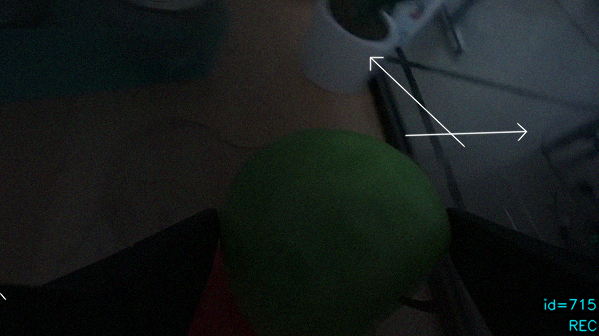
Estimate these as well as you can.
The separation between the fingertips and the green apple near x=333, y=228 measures 1.3 inches.
